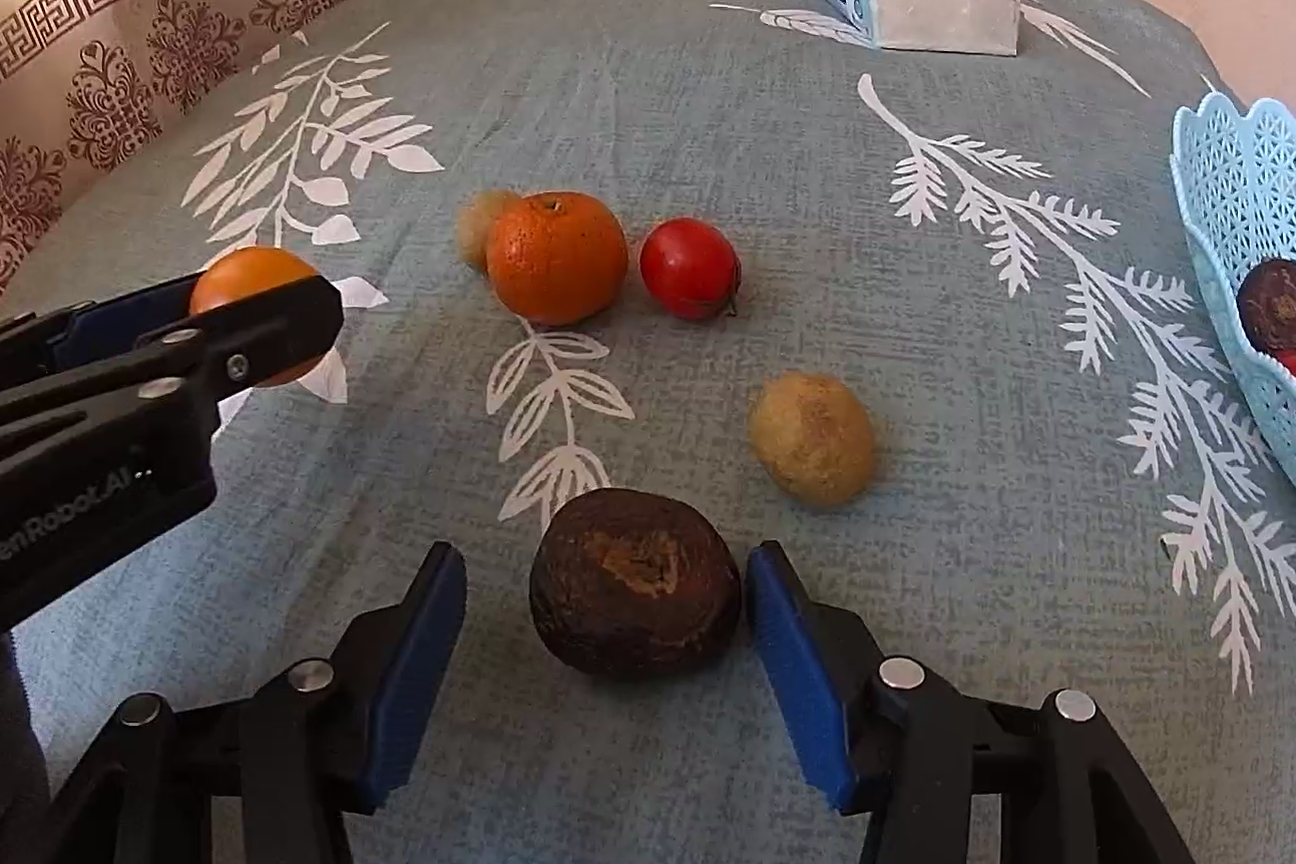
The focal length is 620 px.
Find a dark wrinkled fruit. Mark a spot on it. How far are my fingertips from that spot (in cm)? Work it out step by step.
Where the fingertips would meet: at (604, 573), depth ≈ 12.9 cm
Dark wrinkled fruit: at (635, 597), depth ≈ 10.6 cm
Ahead = object depth - fingertip depth = 10.6 - 12.9 = -2.3 cm
Right of the fingertips ≈ 0.5 cm
Down from the fingertips ≈ -0.2 cm
Straight-line distance = √(ahead² + right² + down²) = √((-2.3)² + 0.5² + (-0.2)²) = 2.4 cm
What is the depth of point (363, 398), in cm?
17.2
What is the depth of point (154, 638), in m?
0.13
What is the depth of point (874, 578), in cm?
11.7
